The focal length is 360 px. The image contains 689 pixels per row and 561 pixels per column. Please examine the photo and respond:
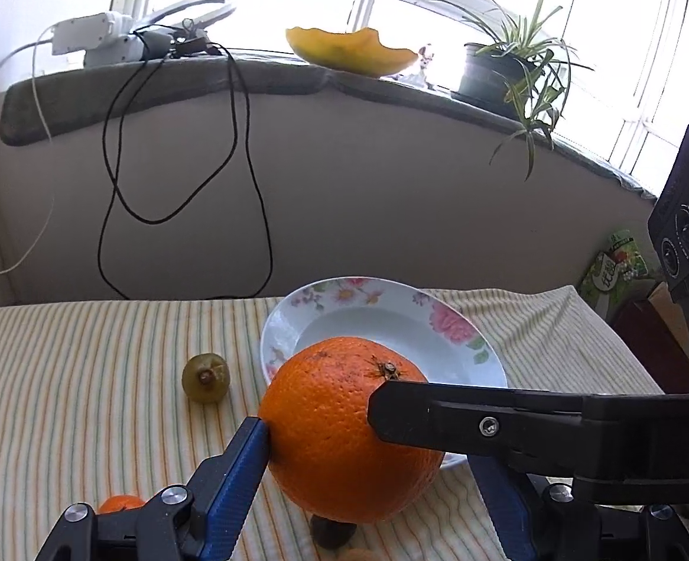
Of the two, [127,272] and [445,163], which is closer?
[127,272]

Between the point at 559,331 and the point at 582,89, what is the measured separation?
157.7 cm

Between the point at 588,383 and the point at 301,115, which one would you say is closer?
the point at 588,383

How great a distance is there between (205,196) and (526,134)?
0.413 m

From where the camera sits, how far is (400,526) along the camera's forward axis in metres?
0.170

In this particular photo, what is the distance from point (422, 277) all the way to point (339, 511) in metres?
0.543

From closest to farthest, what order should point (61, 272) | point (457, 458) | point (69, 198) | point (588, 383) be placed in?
1. point (457, 458)
2. point (588, 383)
3. point (69, 198)
4. point (61, 272)

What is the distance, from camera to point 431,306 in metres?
0.304

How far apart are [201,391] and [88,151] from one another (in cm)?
34.2

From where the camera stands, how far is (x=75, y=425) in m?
0.175

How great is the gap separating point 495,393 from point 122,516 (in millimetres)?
98

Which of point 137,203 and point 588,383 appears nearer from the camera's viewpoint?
point 588,383

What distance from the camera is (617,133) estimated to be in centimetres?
144.6

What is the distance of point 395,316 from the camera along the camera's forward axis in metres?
0.301

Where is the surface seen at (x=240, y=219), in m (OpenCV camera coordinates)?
(-0.137, -0.082, 0.463)

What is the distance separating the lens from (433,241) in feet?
1.899

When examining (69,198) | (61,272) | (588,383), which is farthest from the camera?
(61,272)

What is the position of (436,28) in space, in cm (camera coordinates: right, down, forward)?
(29.7, -90.1, 102.9)

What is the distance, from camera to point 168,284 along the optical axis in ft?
1.560

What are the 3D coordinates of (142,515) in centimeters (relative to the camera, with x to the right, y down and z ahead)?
(-4.8, 5.1, 6.1)

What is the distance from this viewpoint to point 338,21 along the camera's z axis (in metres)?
0.974

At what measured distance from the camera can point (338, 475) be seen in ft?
0.325

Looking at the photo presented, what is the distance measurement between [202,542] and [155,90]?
424 millimetres
